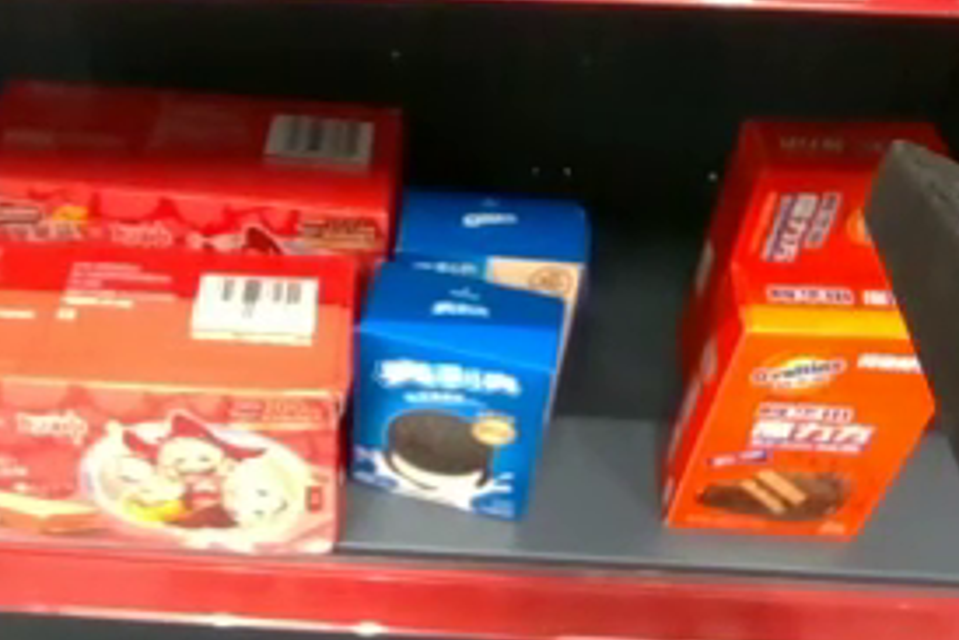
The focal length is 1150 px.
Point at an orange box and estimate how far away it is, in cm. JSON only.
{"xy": [792, 347], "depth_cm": 54.0}
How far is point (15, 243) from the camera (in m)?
0.574
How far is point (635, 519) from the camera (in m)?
0.645
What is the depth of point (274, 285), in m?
0.555
